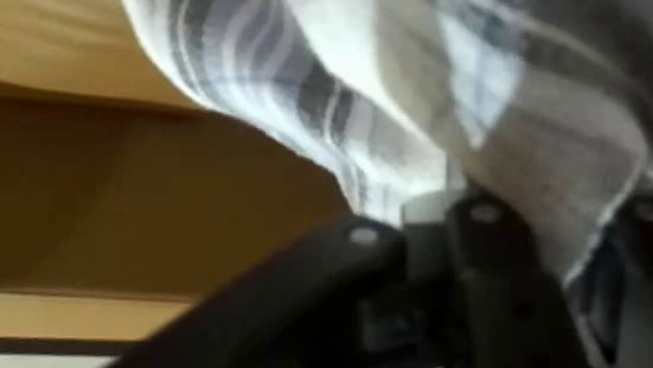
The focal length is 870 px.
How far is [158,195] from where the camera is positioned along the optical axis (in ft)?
3.412

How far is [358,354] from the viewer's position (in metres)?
0.124

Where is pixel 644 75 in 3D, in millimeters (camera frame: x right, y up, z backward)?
(52, 18, -140)

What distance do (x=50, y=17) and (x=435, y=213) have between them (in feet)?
2.755

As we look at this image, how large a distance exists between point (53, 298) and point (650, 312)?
0.888m

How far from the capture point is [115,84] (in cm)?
98.7

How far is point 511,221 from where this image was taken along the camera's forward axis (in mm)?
127

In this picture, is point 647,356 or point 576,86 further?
point 576,86

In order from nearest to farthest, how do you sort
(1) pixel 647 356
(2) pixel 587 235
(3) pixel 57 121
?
(1) pixel 647 356
(2) pixel 587 235
(3) pixel 57 121

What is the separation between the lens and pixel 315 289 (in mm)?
110

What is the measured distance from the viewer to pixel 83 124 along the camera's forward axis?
1.041 meters

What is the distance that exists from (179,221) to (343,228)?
0.929 meters

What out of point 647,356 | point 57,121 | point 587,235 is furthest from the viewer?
point 57,121

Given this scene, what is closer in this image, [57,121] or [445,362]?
[445,362]

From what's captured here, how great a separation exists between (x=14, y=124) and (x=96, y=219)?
0.479 feet

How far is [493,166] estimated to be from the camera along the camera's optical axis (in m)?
0.141

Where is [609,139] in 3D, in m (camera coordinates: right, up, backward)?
(0.046, 0.007, -0.140)

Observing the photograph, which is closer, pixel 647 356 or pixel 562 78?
pixel 647 356

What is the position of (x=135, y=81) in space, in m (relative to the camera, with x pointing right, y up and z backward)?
(-0.215, 0.117, -0.986)

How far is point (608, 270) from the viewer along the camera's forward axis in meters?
0.133

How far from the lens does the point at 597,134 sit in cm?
14.0

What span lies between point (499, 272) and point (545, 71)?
0.155 feet
